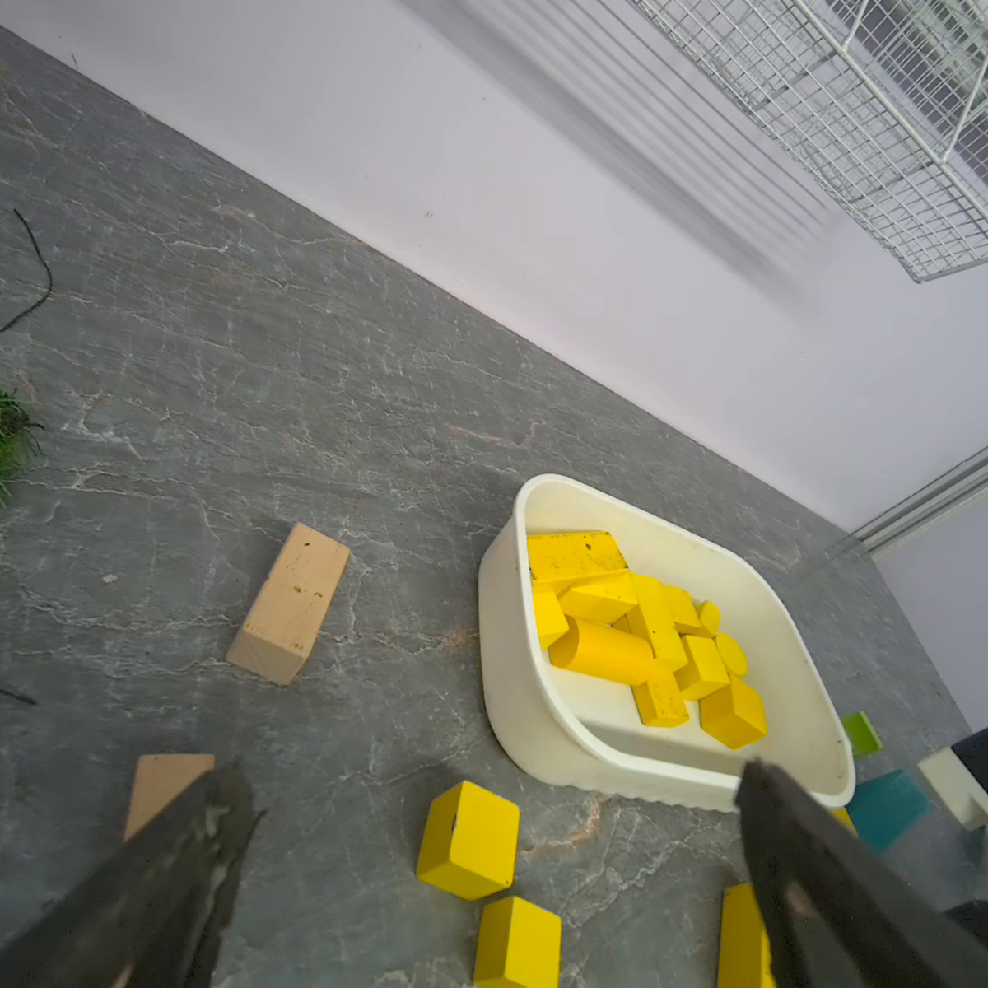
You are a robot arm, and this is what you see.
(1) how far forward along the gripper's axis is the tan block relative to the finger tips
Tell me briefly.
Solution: Roughly 0.131 metres.
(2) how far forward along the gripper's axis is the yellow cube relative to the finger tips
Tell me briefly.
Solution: Roughly 0.077 metres.
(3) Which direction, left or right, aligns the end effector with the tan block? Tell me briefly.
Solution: It's left for the tan block.
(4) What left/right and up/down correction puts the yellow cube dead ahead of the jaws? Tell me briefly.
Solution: Approximately 0.004 metres to the left and 0.131 metres down.
